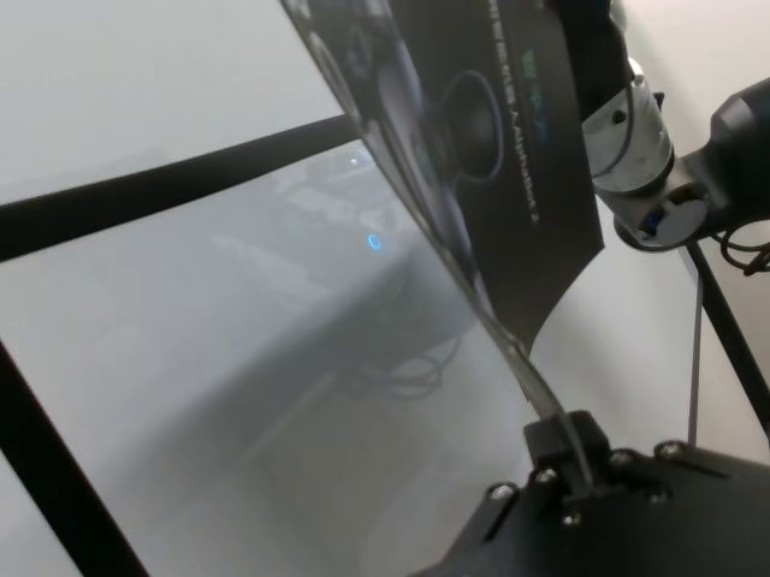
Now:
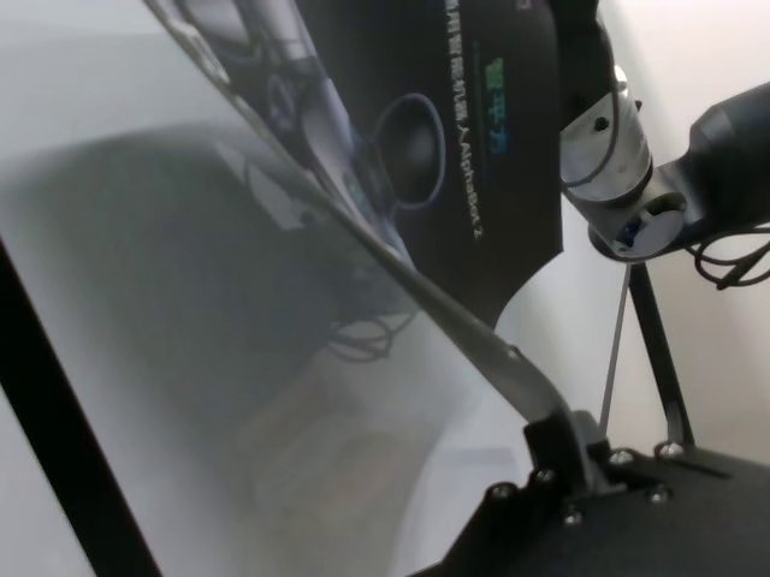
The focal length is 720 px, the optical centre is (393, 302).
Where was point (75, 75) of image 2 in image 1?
[135, 300]
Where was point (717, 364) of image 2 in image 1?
out of view
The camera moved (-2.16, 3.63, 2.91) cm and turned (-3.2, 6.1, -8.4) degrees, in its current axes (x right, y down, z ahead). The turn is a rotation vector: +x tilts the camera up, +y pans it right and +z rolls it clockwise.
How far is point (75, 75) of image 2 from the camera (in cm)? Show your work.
Same point in image 1: (135, 300)
Lens distortion: small
With the camera's turn undone = (135, 300) rotated by (3.2, -6.1, 8.4) degrees = (50, 213)
Disparity in y = 213 - 75 = 138 px
Pixels from centre = 213 - 302 = -89 px
Depth = (focal length × move down - pixels from centre × move ahead) / disparity = (720 × 3.63 - (-89) × 2.91) / 138 = (2613.6 - (-258.99)) / 138 = 2872.59 / 138 = 20.8 cm
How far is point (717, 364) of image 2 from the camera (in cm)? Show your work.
Same point in image 1: out of view, so can't triangulate
Depth ≈ 145.5 cm
